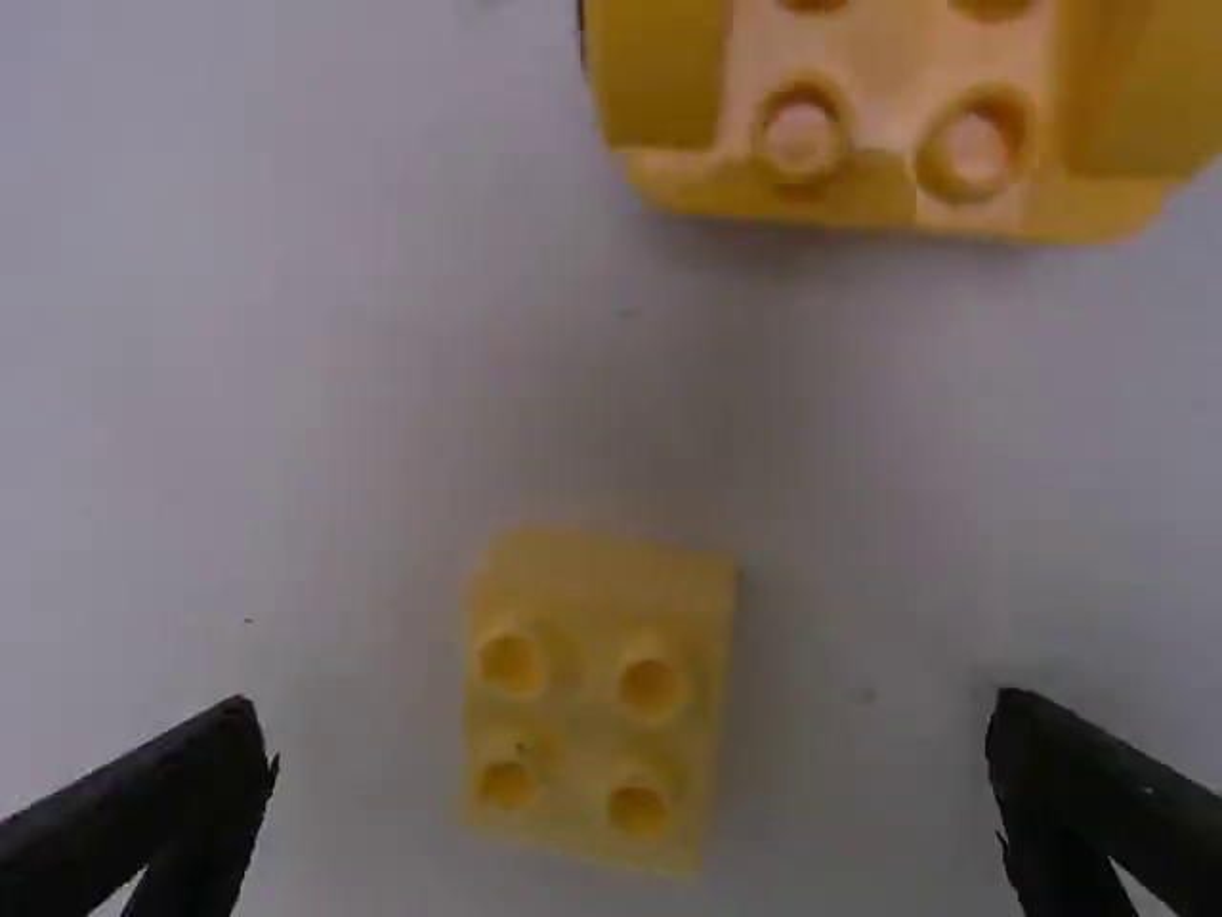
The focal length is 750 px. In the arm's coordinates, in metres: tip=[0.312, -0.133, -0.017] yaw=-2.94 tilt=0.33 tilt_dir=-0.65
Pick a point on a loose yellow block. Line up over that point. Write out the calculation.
Loose yellow block: pixel (602, 738)
Where the gripper would land: (631, 736)
Offset right in the image ≈ -0.003 m
Offset up in the image ≈ 0.003 m
Image right, in the arm's axes = (cos(yaw), sin(yaw)) = (cos(-2.94), sin(-2.94)) = (-0.980, -0.200)
Image up, in the arm's axes = (-sin(yaw), cos(yaw)) = (0.200, -0.980)
Move = offset right × image right + offset up × image up = -0.003 × (-0.980, -0.200) + 0.003 × (0.200, -0.980) = (0.004, -0.002) m
Target = tip + move = (0.312, -0.133) + (0.004, -0.002) = (0.316, -0.135) m
Distance to move = √(0.004² + (-0.002)²) = 0.004 m
Lined up to begin with (within 0.02 m)? 0.004 < 0.02, so yes
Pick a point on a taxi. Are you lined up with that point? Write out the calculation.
Taxi: pixel (881, 190)
Where the gripper would land: (631, 736)
Offset right in the image ≈ 0.026 m
Offset up in the image ≈ 0.064 m
Image right, in the arm's axes = (cos(yaw), sin(yaw)) = (cos(-2.94), sin(-2.94)) = (-0.980, -0.200)
Image up, in the arm's axes = (-sin(yaw), cos(yaw)) = (0.200, -0.980)
Move = offset right × image right + offset up × image up = 0.026 × (-0.980, -0.200) + 0.064 × (0.200, -0.980) = (-0.013, -0.068) m
Target = tip + move = (0.312, -0.133) + (-0.013, -0.068) = (0.299, -0.201) m
Distance to move = √((-0.013)² + (-0.068)²) = 0.069 m
Lined up (within 0.02 m)? 0.069 ≥ 0.02, so no
